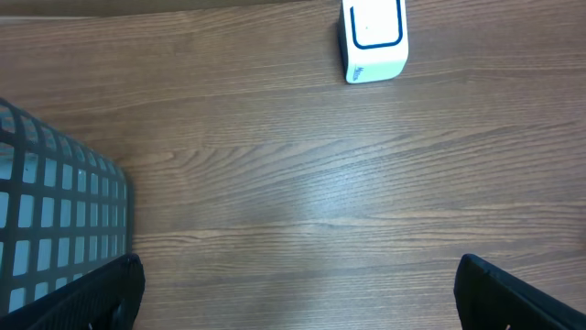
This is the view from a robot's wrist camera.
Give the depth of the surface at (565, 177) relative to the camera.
approximately 45 cm

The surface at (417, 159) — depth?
approximately 46 cm

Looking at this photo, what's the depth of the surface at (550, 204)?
approximately 45 cm

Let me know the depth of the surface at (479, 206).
approximately 45 cm

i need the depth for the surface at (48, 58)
approximately 50 cm

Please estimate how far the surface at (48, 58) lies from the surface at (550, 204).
approximately 85 cm

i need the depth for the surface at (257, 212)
approximately 45 cm

